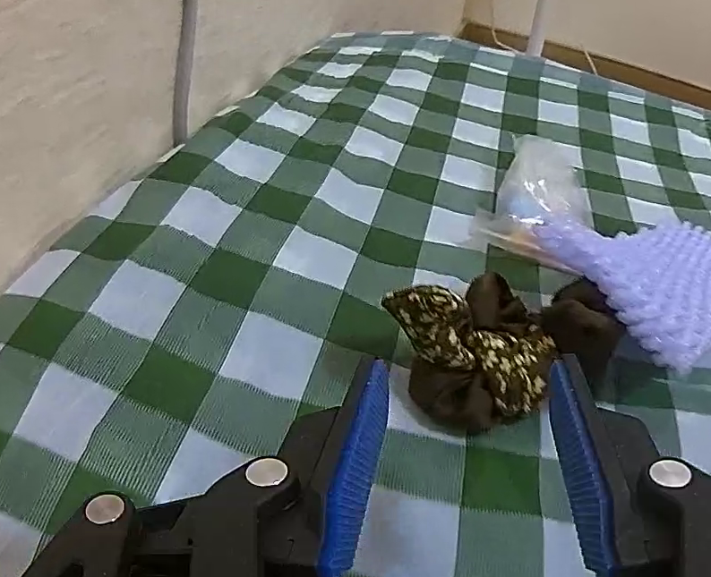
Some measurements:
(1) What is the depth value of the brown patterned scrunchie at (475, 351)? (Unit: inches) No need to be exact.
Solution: I'd say 7 inches.
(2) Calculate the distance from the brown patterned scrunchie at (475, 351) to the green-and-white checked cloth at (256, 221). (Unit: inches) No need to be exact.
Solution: About 5 inches.
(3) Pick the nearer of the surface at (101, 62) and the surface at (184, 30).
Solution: The surface at (101, 62) is nearer the lens.
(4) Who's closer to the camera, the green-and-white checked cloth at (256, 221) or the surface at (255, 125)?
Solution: The green-and-white checked cloth at (256, 221) is in front.
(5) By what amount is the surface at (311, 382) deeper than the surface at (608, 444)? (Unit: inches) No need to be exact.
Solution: The surface at (311, 382) sits 5 inches further back.
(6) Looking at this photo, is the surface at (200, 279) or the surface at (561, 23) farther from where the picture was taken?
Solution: Looks like the surface at (561, 23).
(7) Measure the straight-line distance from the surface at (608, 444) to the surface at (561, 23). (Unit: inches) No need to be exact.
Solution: It's about 59 inches.
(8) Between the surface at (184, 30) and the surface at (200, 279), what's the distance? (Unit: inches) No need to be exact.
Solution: About 7 inches, straight-line.
